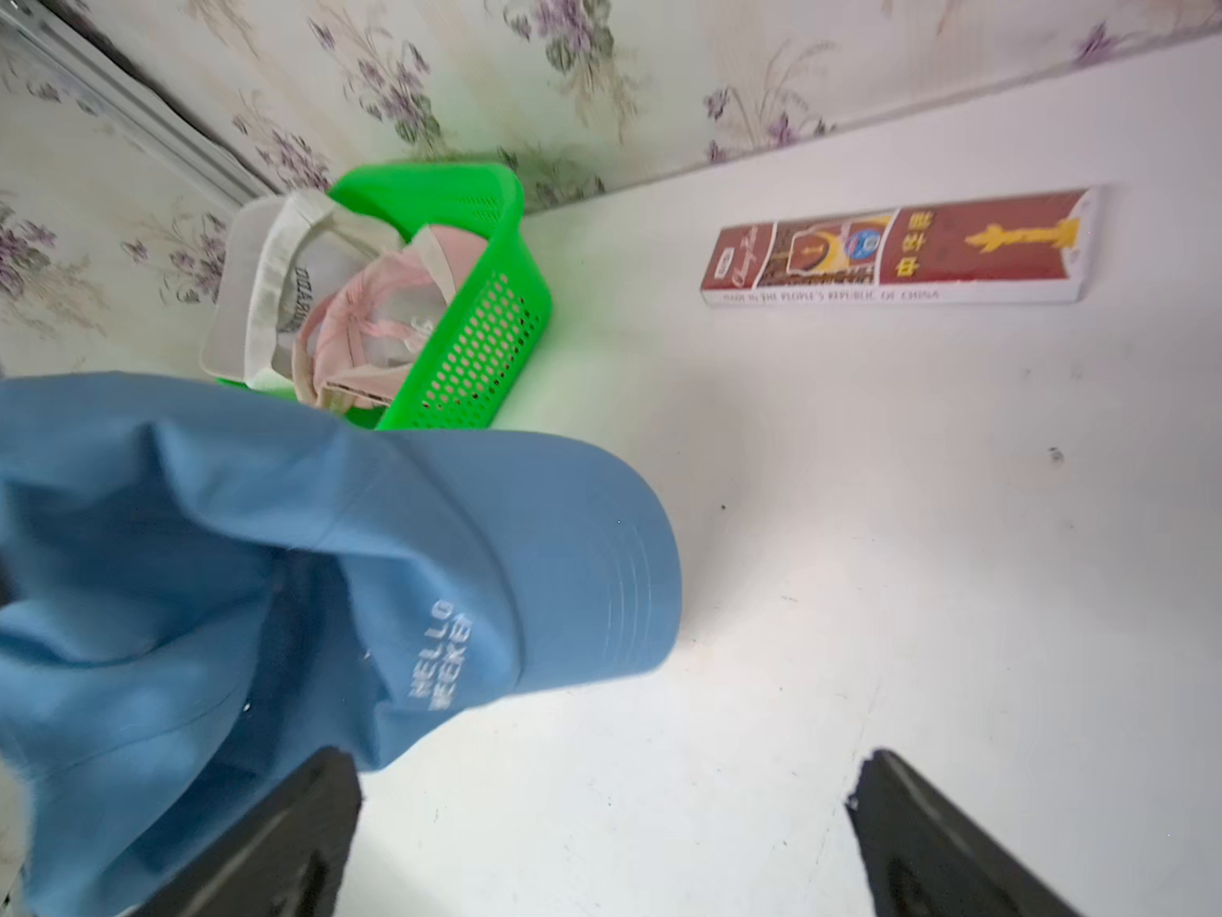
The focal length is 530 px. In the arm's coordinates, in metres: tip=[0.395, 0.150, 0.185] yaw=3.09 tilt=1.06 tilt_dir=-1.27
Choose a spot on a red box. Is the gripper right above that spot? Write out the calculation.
Red box: pixel (898, 247)
Where the gripper would land: (814, 782)
Gap right in the picture ≈ 0.091 m
Gap up in the picture ≈ 0.236 m
Picture right, in the arm's axes = (cos(yaw), sin(yaw)) = (cos(3.09), sin(3.09)) = (-0.999, 0.052)
Picture up, in the arm's axes = (-sin(yaw), cos(yaw)) = (-0.052, -0.999)
Move = gap right × picture right + gap up × picture up = 0.091 × (-0.999, 0.052) + 0.236 × (-0.052, -0.999) = (-0.103, -0.231) m
Target = tip + move = (0.395, 0.150) + (-0.103, -0.231) = (0.292, -0.081) m
Length of the move = √((-0.103)² + (-0.231)²) = 0.253 m
Lined up (within 0.02 m)? 0.253 ≥ 0.02, so no
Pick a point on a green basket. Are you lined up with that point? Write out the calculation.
Green basket: pixel (486, 346)
Where the gripper would land: (814, 782)
Gap right in the picture ≈ -0.175 m
Gap up in the picture ≈ 0.265 m
Picture right, in the arm's axes = (cos(yaw), sin(yaw)) = (cos(3.09), sin(3.09)) = (-0.999, 0.052)
Picture up, in the arm's axes = (-sin(yaw), cos(yaw)) = (-0.052, -0.999)
Move = gap right × picture right + gap up × picture up = -0.175 × (-0.999, 0.052) + 0.265 × (-0.052, -0.999) = (0.161, -0.274) m
Target = tip + move = (0.395, 0.150) + (0.161, -0.274) = (0.556, -0.124) m
Length of the move = √(0.161² + (-0.274)²) = 0.318 m
Lined up (within 0.02 m)? 0.318 ≥ 0.02, so no
